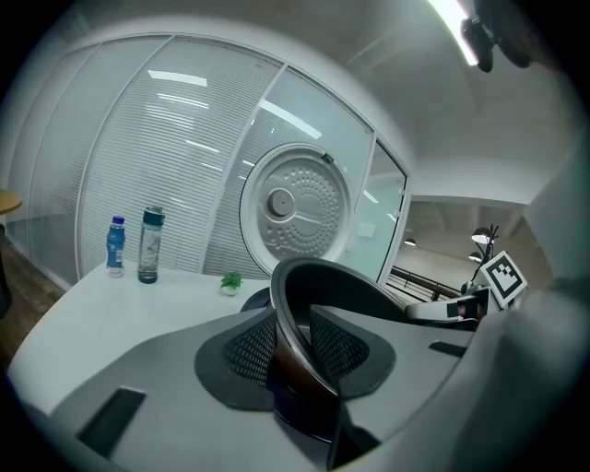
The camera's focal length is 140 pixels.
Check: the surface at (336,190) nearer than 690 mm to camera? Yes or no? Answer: yes
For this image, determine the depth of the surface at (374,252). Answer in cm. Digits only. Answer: 183.9
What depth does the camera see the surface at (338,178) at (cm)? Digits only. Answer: 29.0
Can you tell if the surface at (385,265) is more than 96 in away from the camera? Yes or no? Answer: no
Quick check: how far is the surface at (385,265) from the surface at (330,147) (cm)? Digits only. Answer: 161.1
